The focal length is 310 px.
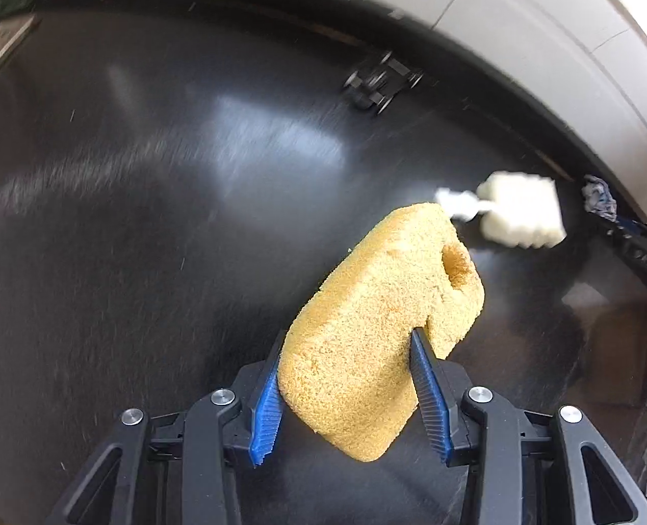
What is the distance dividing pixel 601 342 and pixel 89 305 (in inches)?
17.95

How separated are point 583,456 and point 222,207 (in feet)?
0.636

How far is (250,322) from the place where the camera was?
0.164m

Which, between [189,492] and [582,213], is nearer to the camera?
[189,492]

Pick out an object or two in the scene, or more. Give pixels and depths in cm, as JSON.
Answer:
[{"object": "yellow sponge-like chunk", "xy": [378, 331], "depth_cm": 10.4}, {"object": "black table", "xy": [118, 235], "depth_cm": 15.5}, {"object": "small black wheeled toy", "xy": [383, 82], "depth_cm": 22.2}, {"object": "wrapper", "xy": [597, 196], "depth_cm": 22.8}]

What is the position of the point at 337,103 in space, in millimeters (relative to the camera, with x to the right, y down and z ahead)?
(8, -115, 207)

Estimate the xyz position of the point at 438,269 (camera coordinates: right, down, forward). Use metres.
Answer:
(0.047, 0.003, 0.122)

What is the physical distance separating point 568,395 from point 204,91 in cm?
40.2

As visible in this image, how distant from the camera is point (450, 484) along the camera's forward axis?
0.168 meters

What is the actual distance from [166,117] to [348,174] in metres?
0.131

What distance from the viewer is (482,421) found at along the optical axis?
63 mm

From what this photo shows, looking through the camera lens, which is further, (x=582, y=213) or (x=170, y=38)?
(x=582, y=213)

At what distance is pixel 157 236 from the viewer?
16.1 cm

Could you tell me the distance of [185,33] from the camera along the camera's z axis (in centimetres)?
19.1

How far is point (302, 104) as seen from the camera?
0.200m

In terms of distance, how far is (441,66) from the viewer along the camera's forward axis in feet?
0.693

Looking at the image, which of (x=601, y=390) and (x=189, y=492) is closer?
(x=189, y=492)

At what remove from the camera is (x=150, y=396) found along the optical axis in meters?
0.142
